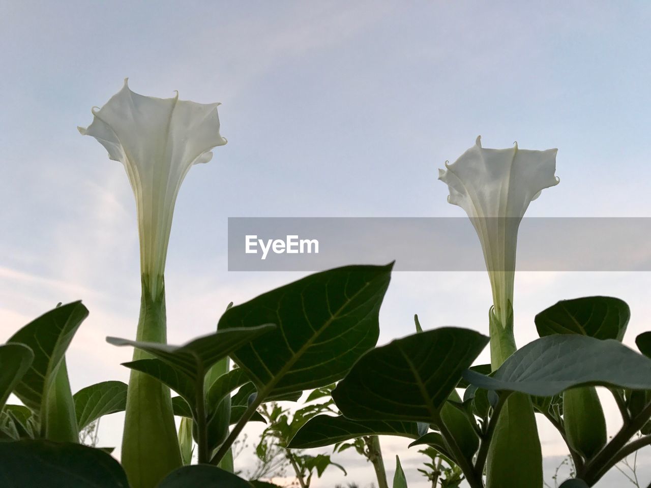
Let me know whether the spot at (x=270, y=371) is farther from the camera than 0.3 meters. yes
Let me know whether the broad green leaf at (x=311, y=329) is farther from the camera than 0.6 meters. no
Let me know whether the spot at (x=325, y=305) is farther from the camera than 0.57 meters. no
Let me know whether the large white flower at (x=155, y=159) is farther from the camera than 0.7 meters. no
